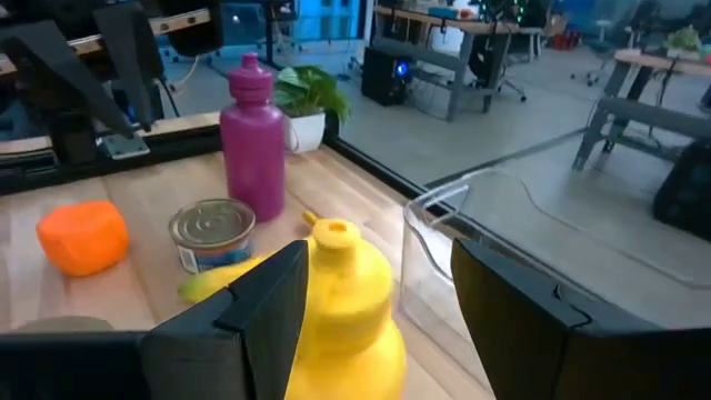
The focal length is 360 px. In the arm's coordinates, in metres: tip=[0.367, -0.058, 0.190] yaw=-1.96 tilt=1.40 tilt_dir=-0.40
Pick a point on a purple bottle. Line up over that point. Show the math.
Purple bottle: pixel (250, 120)
Going straight down, the gripper lands: below the picture
Gap right in the picture ≈ -0.121 m
Gap up in the picture ≈ 0.294 m
Picture right, in the arm's axes = (cos(yaw), sin(yaw)) = (cos(-1.96), sin(-1.96)) = (-0.379, -0.925)
Picture up, in the arm's axes = (-sin(yaw), cos(yaw)) = (0.925, -0.379)
Move = gap right * picture right + gap up * picture up = -0.121 * (-0.379, -0.925) + 0.294 * (0.925, -0.379) = (0.318, 0.000) m
Goal = tip + move = (0.367, -0.058) + (0.318, 0.000) = (0.685, -0.058) m
Length of the move = sqrt(0.318^2 + 0.000^2) = 0.318 m
Lined up already (within 0.02 m)? 0.318 >= 0.02, so no
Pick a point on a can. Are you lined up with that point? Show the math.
Can: pixel (211, 226)
Going straight down, the gripper lands: below the picture
Gap right in the picture ≈ -0.154 m
Gap up in the picture ≈ 0.224 m
Picture right, in the arm's axes = (cos(yaw), sin(yaw)) = (cos(-1.96), sin(-1.96)) = (-0.379, -0.925)
Picture up, in the arm's axes = (-sin(yaw), cos(yaw)) = (0.925, -0.379)
Move = gap right * picture right + gap up * picture up = -0.154 * (-0.379, -0.925) + 0.224 * (0.925, -0.379) = (0.266, 0.058) m
Goal = tip + move = (0.367, -0.058) + (0.266, 0.058) = (0.633, 0.000) m
Length of the move = sqrt(0.266^2 + 0.058^2) = 0.272 m
Lined up (within 0.02 m)? 0.272 >= 0.02, so no
